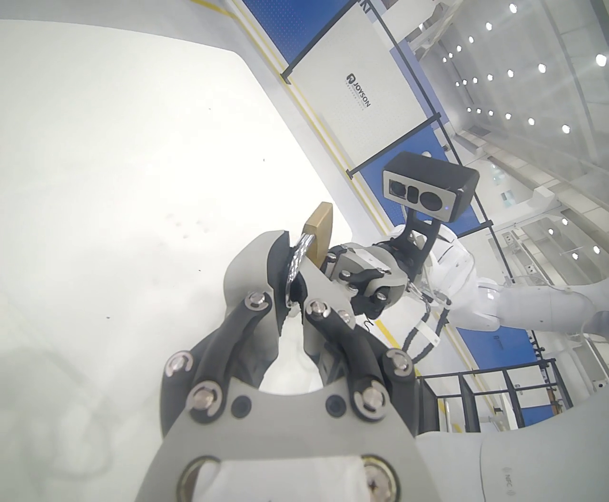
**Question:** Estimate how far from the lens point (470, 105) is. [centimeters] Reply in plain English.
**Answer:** Point (470, 105) has a depth from the camera of 461.1 centimeters.

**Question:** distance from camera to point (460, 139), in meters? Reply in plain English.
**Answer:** The camera sees point (460, 139) at a depth of 4.810 meters.

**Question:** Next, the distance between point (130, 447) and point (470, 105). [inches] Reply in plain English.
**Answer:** The segment joining point (130, 447) and point (470, 105) has a length of 266.1 inches.

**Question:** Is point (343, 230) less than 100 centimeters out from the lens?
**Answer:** Yes

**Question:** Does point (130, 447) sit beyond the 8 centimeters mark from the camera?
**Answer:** Yes

